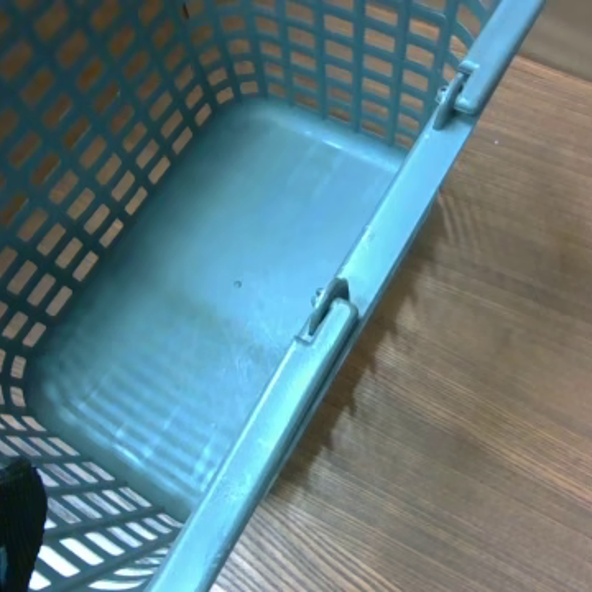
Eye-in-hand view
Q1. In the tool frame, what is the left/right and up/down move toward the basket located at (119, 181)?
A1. Left by 17.3 centimeters / down by 3.7 centimeters

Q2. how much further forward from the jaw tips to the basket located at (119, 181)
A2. About 37.3 centimeters

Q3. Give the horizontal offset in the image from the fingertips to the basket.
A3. Left by 17.3 centimeters

